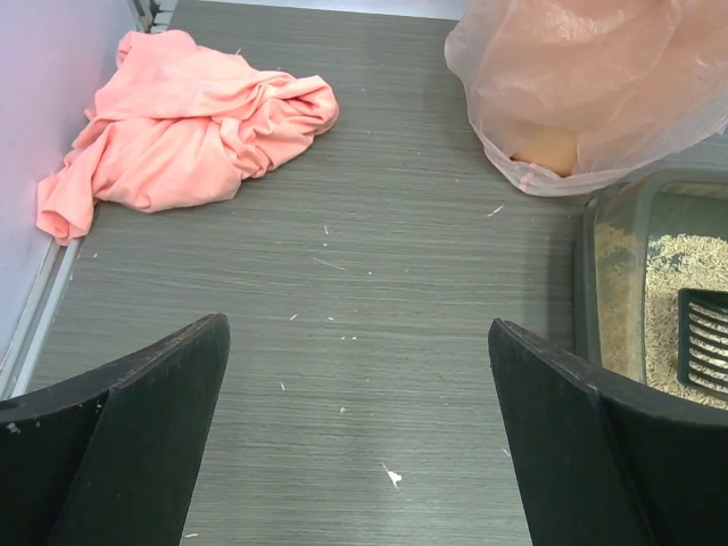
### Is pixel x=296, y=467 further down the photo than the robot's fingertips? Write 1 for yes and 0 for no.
1.

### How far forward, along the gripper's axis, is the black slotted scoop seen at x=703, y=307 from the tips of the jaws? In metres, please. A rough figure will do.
In the pointing direction, the distance still to close between the jaws and the black slotted scoop seen at x=703, y=307 is 0.15m.

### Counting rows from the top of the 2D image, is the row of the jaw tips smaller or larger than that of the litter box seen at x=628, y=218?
The row number is larger for the jaw tips.

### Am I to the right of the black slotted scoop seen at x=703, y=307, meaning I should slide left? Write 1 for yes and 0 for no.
0

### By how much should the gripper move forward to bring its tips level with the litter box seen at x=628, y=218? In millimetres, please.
The approach-axis offset between the TCP and the litter box seen at x=628, y=218 is 189mm.

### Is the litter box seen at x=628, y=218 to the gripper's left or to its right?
To bring the tool in line with the litter box seen at x=628, y=218, nudge it right.

